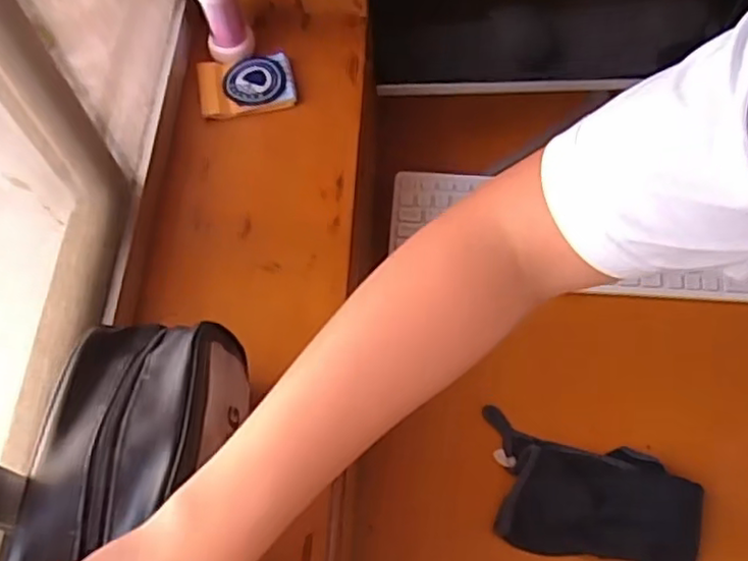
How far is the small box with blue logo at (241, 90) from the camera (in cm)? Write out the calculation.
Endpoints: (198, 94), (295, 79)
Real size ~ 9.5 cm
Size in the image = sqrt((295 - 198)**2 + (94 - 79)**2) = 98 px
Focal length ~ 670 px
Depth = focal length * real size / size in the image = 670 * 9.5 / 98 = 64.9 cm
